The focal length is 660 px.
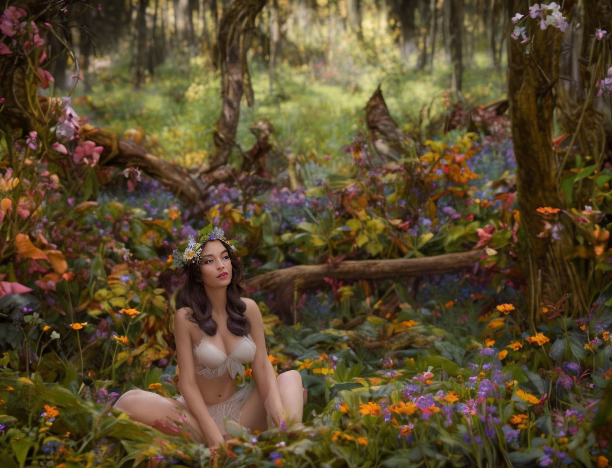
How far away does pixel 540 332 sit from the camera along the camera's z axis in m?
3.59

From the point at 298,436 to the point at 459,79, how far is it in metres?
8.98

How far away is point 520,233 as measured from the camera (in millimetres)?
3895

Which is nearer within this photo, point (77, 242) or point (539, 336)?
point (539, 336)

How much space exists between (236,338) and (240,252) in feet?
6.54

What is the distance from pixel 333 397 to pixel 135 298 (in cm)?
150

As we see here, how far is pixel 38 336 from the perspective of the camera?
3.63 metres

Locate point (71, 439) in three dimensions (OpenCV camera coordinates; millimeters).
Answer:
(-899, 787, 2514)

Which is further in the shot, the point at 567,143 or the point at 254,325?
the point at 567,143

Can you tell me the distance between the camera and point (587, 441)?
2176mm

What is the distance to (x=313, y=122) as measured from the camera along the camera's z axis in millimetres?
9484

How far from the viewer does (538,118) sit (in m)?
3.67

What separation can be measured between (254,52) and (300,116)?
5.89 meters

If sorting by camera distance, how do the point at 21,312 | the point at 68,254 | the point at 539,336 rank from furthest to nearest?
the point at 68,254 → the point at 21,312 → the point at 539,336

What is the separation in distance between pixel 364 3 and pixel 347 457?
18477 millimetres

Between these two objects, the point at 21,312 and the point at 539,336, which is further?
the point at 21,312

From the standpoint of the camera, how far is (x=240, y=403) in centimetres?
286

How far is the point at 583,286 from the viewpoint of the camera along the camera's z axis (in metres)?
3.63

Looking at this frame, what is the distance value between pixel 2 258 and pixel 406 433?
7.85 ft

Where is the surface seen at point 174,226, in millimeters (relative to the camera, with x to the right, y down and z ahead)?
(-1020, -59, 5098)

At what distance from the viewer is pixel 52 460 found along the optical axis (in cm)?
238

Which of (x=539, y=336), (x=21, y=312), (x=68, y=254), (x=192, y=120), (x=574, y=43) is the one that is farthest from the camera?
(x=192, y=120)

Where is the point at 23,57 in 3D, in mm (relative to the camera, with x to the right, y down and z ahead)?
(-1592, -998, 3705)
